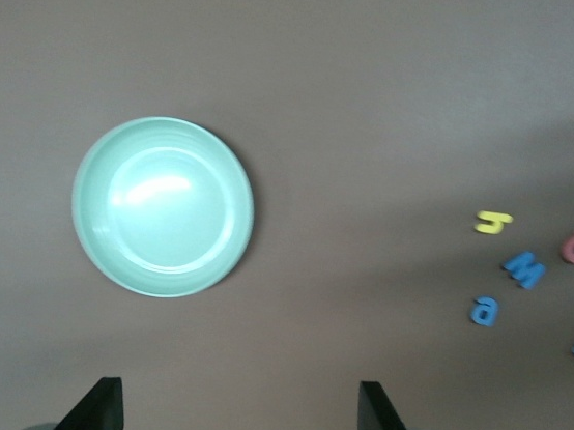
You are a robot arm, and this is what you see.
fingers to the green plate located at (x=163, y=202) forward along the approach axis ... 31 centimetres
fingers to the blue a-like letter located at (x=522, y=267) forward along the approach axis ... 30 centimetres
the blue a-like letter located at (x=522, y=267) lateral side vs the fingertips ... Right
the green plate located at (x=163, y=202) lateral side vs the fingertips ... Left
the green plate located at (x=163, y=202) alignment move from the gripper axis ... 11 centimetres to the left; 9 centimetres up
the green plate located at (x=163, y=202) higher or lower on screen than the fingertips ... Higher
